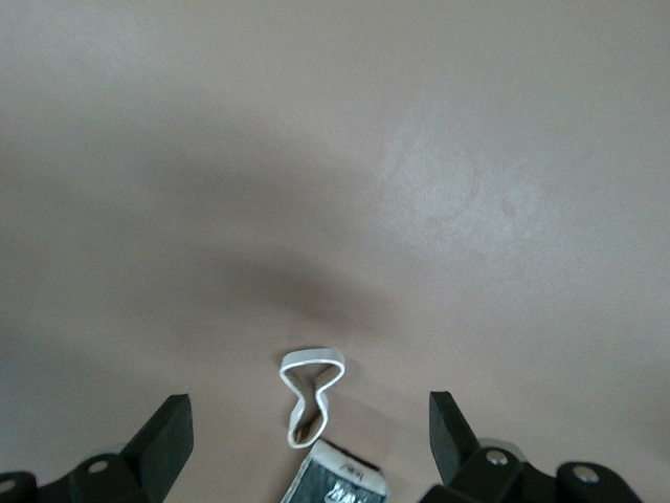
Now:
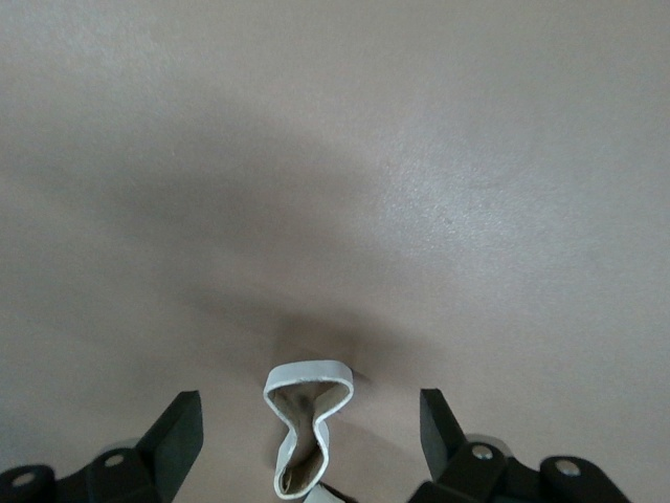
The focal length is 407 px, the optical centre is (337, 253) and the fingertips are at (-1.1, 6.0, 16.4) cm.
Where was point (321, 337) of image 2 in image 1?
[320, 322]
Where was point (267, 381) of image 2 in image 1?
[282, 364]
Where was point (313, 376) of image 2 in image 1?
[315, 360]
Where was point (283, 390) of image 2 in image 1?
[293, 369]
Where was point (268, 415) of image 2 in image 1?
[283, 387]
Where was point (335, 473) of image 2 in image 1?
[332, 429]
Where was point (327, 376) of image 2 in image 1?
[325, 359]
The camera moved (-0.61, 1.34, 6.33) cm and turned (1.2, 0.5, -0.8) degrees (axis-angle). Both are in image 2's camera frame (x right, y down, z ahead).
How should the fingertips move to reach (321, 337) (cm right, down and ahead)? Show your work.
Same point in image 1: (320, 322)
Lens distortion: small
Corrected for the turn = (320, 322) rotated by (-1.2, -0.5, 0.8) degrees = (315, 331)
Parallax in x = 315 − 321 = -6 px, too small to triangulate
Depth by eye ≈ 17.6 cm
Right of the camera = (x − centre x) × depth ÷ focal length = (321 − 337) × 17.6 ÷ 407 = -0.7 cm
Down from the camera = (y − centre y) × depth ÷ focal length = (337 − 253) × 17.6 ÷ 407 = 3.6 cm
Offset = (right, down, depth) − fingertips = (-0.7, 3.6, 17.6) − (-1.1, 6.0, 16.4) = (0.4, -2.4, 1.2) cm
Between the fingers? no
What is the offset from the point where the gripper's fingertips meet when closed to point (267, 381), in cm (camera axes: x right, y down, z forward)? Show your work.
Same point in image 1: (282, 364)
Lens distortion: small
Corrected for the turn = (282, 364) rotated by (-1.2, -0.5, 0.8) degrees = (276, 373)
Parallax in x = 276 − 267 = 9 px, too small to triangulate
Depth by eye ≈ 17.2 cm
Right of the camera = (x − centre x) × depth ÷ focal length = (267 − 337) × 17.2 ÷ 407 = -3.0 cm
Down from the camera = (y − centre y) × depth ÷ focal length = (381 − 253) × 17.2 ÷ 407 = 5.4 cm
Offset = (right, down, depth) − fingertips = (-3.0, 5.4, 17.2) − (-1.1, 6.0, 16.4) = (-1.9, -0.6, 0.8) cm
Between the fingers? maybe
